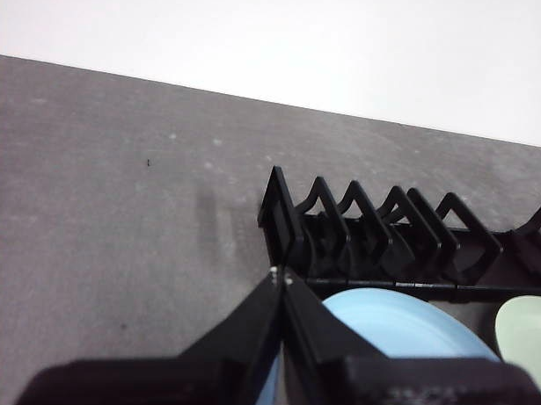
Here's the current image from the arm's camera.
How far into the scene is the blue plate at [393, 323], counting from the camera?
39.0 centimeters
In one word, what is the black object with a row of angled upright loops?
Rack
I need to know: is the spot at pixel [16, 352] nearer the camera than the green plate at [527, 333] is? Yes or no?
Yes
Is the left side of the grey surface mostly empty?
Yes, the left side of the grey surface is mostly empty.
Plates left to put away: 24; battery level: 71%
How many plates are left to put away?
There are 24 plates left to put away.
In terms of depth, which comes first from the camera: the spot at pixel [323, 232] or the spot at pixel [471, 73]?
The spot at pixel [323, 232]
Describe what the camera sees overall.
A black rack with a row of upright slots sits on a grey surface, with a light blue plate and part of a pale green plate in front of it. The dark fingers of a gripper reach in from the bottom edge. The area beyond the grey surface is plain white.
